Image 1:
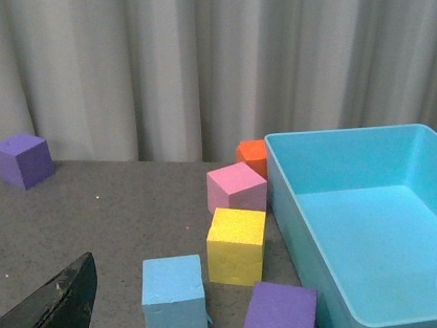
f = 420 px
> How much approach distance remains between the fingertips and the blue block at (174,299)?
Roughly 19.0 centimeters.
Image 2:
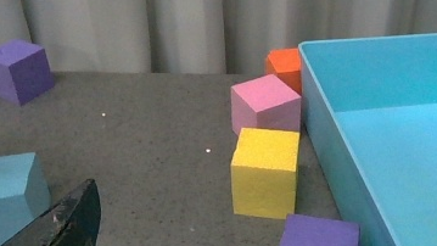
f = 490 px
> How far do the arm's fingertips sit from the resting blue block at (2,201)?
Roughly 38.2 centimeters.
